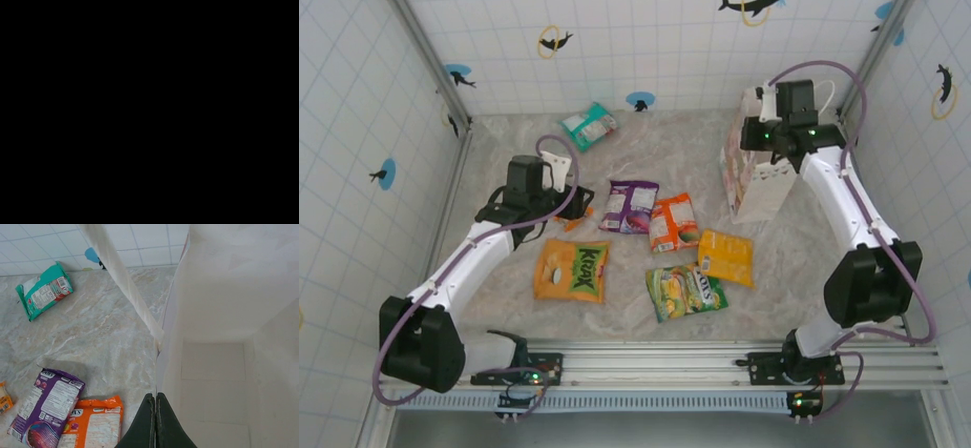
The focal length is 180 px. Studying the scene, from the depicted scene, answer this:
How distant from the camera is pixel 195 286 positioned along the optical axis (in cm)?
20.7

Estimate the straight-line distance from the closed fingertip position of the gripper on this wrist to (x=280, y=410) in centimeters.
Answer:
22.1

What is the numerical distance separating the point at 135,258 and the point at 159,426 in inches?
18.85

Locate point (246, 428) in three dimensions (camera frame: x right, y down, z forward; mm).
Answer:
(148, 143, 281)

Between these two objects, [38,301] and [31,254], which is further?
[31,254]

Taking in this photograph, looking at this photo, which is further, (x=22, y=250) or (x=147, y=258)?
(x=22, y=250)

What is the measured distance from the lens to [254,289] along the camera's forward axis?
20.7cm

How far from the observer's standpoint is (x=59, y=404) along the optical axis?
1.144ft

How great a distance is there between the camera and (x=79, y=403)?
0.365m

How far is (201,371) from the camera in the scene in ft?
1.070

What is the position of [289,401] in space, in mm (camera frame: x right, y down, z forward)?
(167, 78, 218)

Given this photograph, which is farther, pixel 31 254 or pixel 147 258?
pixel 31 254

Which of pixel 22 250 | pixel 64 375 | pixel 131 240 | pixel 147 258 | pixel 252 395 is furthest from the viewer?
pixel 22 250

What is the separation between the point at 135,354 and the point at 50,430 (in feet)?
0.694

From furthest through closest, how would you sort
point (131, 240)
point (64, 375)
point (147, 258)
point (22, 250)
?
point (22, 250) → point (147, 258) → point (131, 240) → point (64, 375)

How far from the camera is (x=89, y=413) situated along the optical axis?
344 millimetres

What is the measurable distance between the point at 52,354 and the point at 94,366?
0.122 m

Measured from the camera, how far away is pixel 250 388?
292 millimetres

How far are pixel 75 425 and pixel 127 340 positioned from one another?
19.1 cm

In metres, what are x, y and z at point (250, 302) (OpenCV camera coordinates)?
(0.125, -0.042, 0.229)

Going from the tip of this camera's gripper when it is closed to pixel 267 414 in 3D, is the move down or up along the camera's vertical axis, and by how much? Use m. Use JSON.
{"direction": "down", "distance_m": 0.074}

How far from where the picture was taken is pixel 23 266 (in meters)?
0.570

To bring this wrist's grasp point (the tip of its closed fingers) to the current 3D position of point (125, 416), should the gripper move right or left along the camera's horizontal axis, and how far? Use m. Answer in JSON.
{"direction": "left", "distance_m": 0.051}

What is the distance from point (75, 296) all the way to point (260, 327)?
43.8cm

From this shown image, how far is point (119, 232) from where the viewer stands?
0.411 meters

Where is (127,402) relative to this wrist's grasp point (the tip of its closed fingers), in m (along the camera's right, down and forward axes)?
(-0.047, 0.094, 0.257)

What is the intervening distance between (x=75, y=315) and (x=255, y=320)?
1.315ft
